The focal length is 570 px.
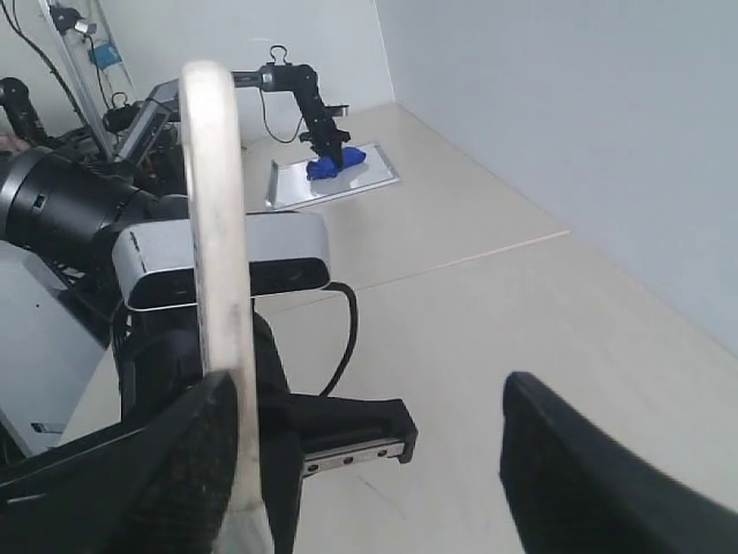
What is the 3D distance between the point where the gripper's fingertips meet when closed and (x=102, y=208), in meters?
0.260

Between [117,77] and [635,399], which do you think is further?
[117,77]

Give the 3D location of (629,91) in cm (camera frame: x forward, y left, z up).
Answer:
(61.4, -28.0, 17.4)

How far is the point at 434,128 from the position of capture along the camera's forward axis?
60.60 inches

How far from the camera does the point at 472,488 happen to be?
46.9 centimetres

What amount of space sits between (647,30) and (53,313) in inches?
50.53

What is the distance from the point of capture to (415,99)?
1.689 m

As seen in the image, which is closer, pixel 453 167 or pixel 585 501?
pixel 585 501

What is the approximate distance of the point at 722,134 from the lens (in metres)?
0.492

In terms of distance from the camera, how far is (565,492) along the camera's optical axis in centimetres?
8.7

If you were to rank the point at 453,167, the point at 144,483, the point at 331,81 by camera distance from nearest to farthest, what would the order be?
the point at 144,483
the point at 453,167
the point at 331,81

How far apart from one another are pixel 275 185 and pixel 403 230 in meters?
0.572

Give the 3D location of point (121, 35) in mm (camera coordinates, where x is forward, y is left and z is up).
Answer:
(1886, 808, 721)

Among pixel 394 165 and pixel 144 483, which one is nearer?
pixel 144 483

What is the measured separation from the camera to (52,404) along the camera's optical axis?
1.318m

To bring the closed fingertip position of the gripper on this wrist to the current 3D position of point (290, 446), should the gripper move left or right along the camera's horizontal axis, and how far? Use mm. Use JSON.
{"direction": "left", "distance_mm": 26}

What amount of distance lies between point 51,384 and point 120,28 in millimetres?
1186

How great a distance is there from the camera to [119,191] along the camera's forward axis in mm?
334

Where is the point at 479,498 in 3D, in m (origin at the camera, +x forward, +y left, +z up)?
(0.460, -0.090, -0.195)

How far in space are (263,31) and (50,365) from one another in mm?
1229

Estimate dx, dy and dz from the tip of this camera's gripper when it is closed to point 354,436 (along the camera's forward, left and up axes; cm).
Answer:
(10.0, 0.4, -3.9)

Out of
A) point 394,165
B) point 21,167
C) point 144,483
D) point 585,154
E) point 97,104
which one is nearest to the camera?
point 144,483

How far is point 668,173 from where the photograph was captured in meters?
0.581

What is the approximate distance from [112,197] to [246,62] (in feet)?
5.766

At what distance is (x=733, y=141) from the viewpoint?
480mm

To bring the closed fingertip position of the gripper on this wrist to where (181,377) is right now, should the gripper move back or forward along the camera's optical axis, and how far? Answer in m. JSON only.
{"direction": "forward", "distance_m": 0.086}

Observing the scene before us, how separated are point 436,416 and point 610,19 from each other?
18.08 inches
